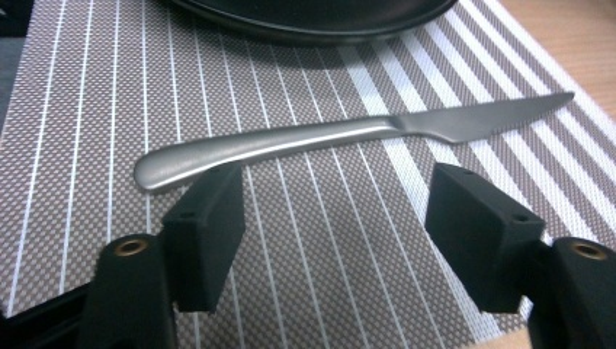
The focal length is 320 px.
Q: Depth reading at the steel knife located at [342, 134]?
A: 14.2 cm
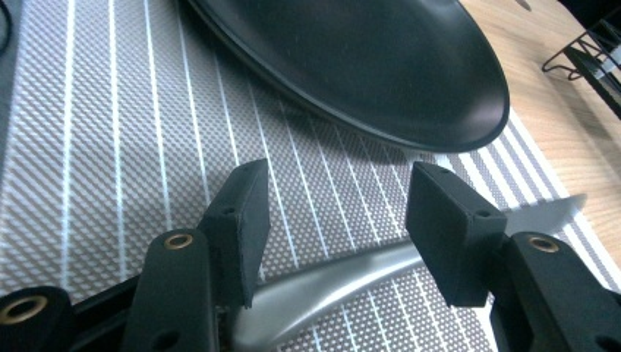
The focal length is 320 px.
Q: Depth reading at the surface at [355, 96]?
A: 15.0 cm
